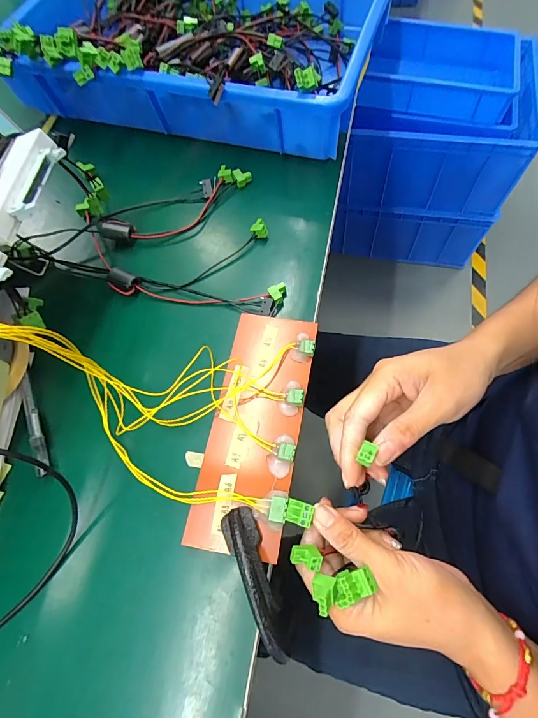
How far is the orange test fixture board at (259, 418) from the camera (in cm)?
29.6
